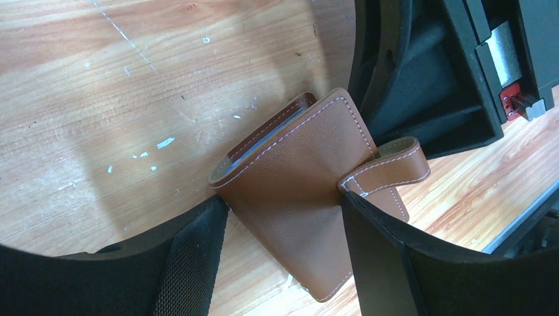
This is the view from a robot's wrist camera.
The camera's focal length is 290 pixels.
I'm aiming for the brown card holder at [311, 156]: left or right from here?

right

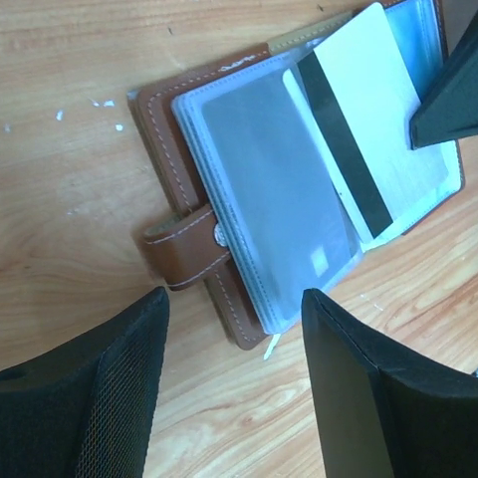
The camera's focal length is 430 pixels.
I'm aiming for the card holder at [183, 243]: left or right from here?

left

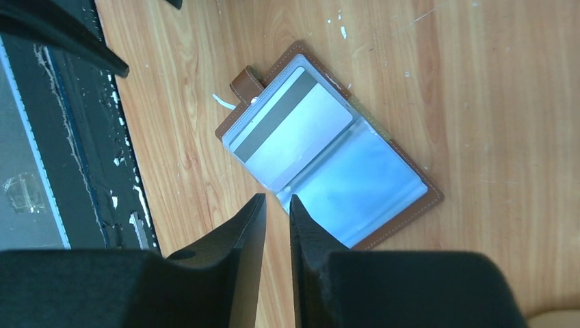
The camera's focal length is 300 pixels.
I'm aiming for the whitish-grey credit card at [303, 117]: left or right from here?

right

